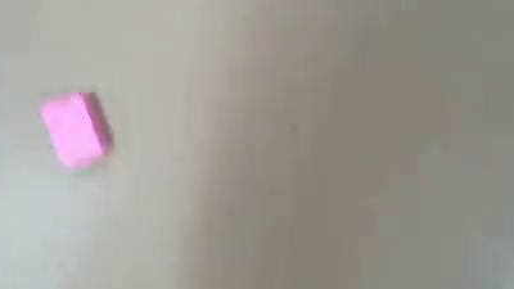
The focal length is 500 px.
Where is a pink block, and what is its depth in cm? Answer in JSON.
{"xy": [71, 116], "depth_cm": 26.0}
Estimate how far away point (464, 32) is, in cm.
27.0
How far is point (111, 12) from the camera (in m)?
0.27
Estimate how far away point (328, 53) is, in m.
0.27
